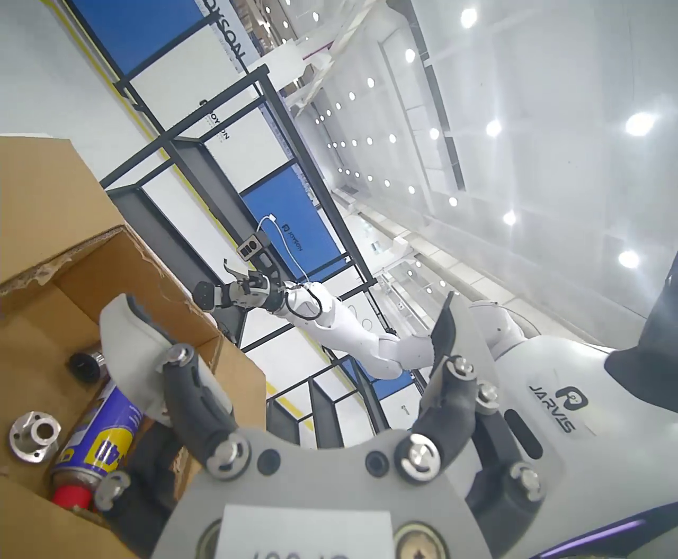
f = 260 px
Query: is the spot at column 104, row 407 further away than 0.62 m from cam
Result: no
Query: From the camera, how far is the spot at column 397, row 22?
Result: 3.76 m
Query: Is the distance from the camera to the spot at column 182, row 33 greater than the distance to the spot at column 162, row 463?
Result: yes
